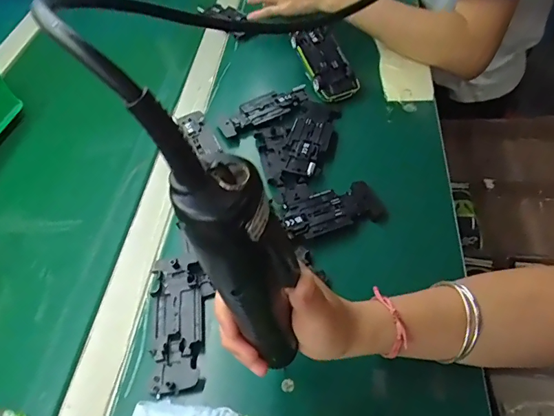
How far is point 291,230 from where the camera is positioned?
0.43 metres

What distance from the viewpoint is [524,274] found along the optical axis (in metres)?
0.35

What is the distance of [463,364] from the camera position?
34.3cm

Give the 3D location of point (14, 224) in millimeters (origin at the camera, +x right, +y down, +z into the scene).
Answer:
(-298, 19, 492)

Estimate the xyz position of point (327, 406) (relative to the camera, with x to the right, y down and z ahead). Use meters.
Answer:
(0.040, 0.160, 0.350)

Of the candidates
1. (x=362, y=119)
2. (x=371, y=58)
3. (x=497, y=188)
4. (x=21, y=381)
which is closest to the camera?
(x=21, y=381)

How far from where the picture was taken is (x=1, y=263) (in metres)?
0.46

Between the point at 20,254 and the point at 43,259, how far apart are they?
0.098 ft

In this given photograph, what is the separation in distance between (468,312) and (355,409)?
0.383 ft

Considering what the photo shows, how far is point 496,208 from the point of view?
736 mm

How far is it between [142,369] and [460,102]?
0.72 m

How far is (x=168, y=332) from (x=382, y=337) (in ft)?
0.62

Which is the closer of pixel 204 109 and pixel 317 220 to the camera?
pixel 317 220

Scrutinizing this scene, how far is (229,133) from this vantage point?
0.54 m

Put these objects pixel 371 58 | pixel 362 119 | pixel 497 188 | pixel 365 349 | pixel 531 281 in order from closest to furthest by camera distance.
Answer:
pixel 365 349 < pixel 531 281 < pixel 362 119 < pixel 371 58 < pixel 497 188

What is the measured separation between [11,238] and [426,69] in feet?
1.80

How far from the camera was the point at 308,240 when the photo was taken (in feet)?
1.41

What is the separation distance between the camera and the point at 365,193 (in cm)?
45.6

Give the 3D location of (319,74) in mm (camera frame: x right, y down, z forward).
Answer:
(55, -171, 557)

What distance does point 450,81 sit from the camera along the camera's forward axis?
30.19 inches

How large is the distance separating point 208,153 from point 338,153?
156 millimetres

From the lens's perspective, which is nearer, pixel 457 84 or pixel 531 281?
pixel 531 281

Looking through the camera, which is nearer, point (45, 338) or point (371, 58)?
point (45, 338)
